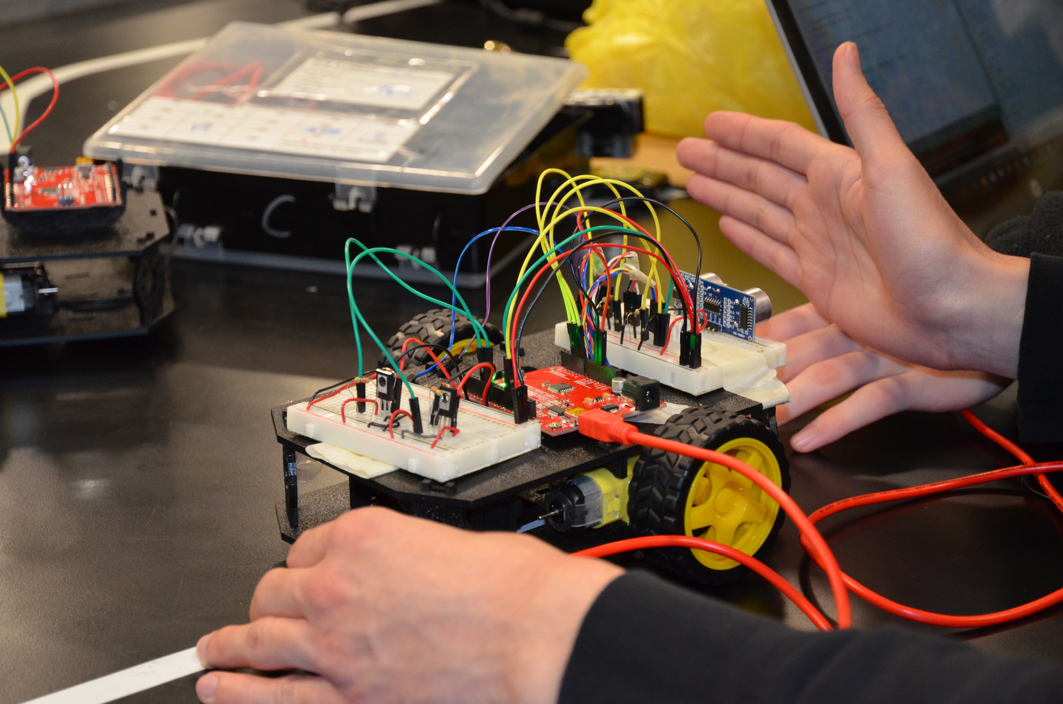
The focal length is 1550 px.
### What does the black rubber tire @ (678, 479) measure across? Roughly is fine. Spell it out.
Sixty-one millimetres

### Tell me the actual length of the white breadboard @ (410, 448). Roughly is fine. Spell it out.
Ninety-three millimetres

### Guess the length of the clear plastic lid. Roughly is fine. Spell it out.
Two hundred eighty-eight millimetres

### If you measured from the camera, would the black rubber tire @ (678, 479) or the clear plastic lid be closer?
The black rubber tire

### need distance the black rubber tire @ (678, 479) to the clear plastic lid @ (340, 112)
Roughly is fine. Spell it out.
Four hundred fifty-three millimetres

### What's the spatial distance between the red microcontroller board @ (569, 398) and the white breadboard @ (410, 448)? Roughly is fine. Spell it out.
Eighty-four millimetres

